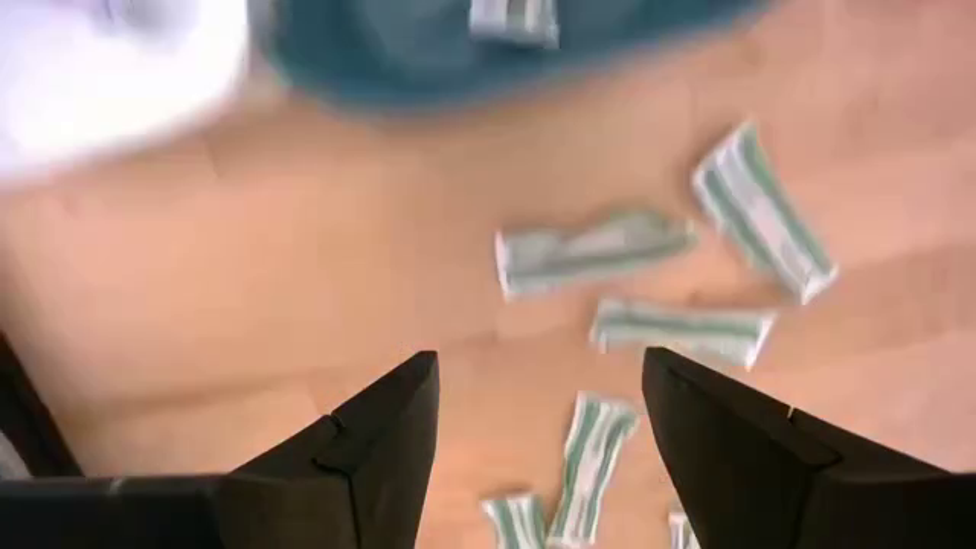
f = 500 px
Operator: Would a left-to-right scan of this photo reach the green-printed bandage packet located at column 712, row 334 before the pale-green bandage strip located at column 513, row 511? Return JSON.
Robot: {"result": "no"}
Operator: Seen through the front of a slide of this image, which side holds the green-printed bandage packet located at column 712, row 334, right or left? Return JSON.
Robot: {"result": "right"}
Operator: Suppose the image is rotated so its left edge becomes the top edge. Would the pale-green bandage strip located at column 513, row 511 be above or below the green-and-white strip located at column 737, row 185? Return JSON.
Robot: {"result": "above"}
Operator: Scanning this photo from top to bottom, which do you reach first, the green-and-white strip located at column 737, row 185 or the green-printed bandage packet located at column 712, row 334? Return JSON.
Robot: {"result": "the green-and-white strip"}
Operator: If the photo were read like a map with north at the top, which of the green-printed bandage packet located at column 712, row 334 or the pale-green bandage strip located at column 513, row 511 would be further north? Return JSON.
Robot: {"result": "the green-printed bandage packet"}
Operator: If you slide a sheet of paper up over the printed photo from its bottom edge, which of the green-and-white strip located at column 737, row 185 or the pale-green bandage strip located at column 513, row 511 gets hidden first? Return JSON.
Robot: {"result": "the pale-green bandage strip"}
